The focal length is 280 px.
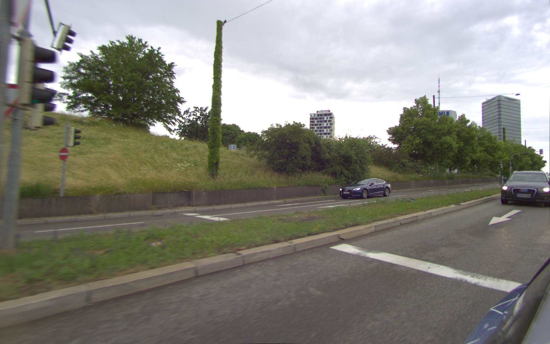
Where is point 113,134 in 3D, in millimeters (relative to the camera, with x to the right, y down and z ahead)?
(-12719, -2696, 22987)

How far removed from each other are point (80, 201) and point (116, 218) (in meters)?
1.83

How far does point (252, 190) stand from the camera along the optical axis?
17560 millimetres

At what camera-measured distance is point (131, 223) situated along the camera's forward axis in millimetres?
9915

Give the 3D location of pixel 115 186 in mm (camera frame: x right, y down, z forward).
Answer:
(-7400, 830, 13539)

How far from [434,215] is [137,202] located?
41.6ft

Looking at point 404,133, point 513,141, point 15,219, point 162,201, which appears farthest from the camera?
point 513,141

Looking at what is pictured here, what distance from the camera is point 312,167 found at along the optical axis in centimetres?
2595

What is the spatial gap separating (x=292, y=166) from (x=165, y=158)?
29.8 feet

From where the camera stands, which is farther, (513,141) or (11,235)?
(513,141)

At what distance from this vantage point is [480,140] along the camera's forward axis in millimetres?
49266

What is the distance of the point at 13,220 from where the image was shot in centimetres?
1116

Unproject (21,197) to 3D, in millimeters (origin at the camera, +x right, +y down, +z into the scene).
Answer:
(-10393, 1139, 11820)

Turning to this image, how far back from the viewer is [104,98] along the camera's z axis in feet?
89.8

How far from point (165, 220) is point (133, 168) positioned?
7.81m

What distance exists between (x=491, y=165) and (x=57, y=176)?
61.2m

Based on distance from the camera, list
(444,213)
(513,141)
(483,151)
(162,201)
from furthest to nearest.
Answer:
1. (513,141)
2. (483,151)
3. (162,201)
4. (444,213)

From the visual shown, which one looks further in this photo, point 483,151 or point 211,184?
point 483,151

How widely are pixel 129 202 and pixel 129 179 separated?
173 centimetres

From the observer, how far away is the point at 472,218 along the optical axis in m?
9.02

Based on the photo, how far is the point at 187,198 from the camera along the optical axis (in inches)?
619

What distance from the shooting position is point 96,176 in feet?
48.0

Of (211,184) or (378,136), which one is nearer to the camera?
(211,184)
